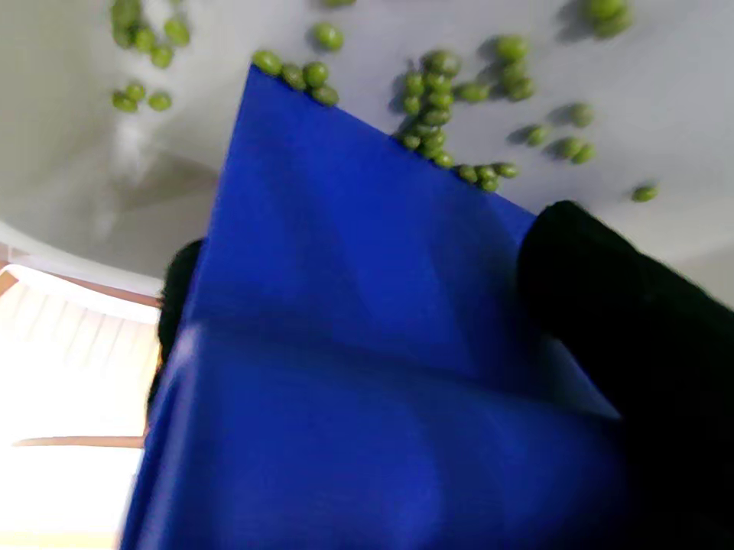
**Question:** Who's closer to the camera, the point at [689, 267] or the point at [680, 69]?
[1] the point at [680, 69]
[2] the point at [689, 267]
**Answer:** [1]

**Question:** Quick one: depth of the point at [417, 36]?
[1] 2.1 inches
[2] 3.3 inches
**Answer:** [2]

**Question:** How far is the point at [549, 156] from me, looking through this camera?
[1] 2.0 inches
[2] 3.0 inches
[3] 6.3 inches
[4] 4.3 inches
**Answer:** [4]

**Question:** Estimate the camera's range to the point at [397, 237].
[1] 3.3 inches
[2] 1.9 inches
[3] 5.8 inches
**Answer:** [1]

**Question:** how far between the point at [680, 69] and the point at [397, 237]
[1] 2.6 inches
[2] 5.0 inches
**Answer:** [1]

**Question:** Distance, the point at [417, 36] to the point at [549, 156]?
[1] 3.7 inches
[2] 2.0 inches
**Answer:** [2]

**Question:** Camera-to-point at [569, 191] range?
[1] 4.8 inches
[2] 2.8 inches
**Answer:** [1]

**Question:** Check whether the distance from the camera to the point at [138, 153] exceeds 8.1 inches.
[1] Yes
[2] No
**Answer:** [2]

